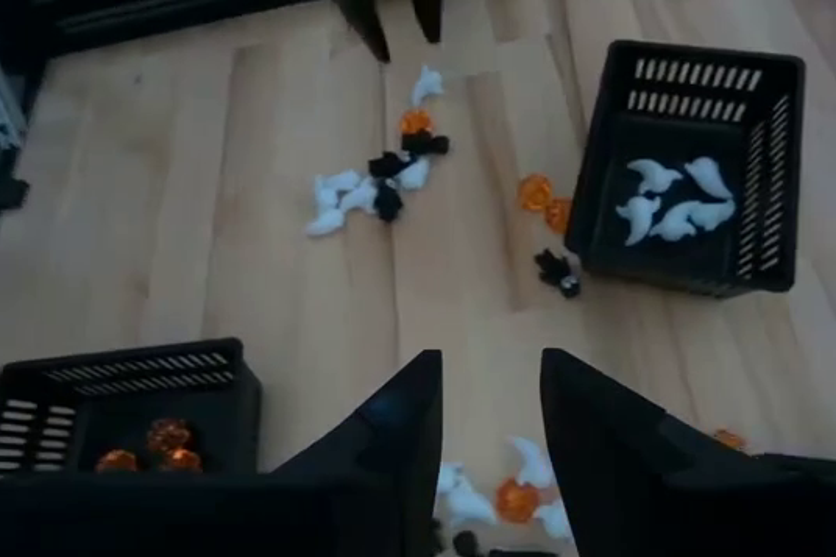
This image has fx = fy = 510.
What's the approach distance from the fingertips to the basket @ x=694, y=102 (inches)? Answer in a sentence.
Ignoring sideways offset, the basket @ x=694, y=102 is ahead of the fingertips along the gripper's axis by 10.5 inches.
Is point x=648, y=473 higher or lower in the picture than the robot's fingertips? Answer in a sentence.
Point x=648, y=473 is lower in the picture.
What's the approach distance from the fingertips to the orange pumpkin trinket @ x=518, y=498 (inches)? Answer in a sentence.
Ignoring sideways offset, the orange pumpkin trinket @ x=518, y=498 is ahead of the fingertips along the gripper's axis by 4.5 inches.
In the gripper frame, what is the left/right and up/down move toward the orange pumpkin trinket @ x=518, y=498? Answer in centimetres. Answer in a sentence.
Aligning the claw with the orange pumpkin trinket @ x=518, y=498 in gripper coordinates takes 3.0 centimetres to the right and 14.5 centimetres down.
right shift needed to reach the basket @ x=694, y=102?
Yep.
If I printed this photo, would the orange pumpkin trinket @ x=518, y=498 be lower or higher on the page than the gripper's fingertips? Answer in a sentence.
In the photo, the orange pumpkin trinket @ x=518, y=498 appears lower than the gripper's fingertips.
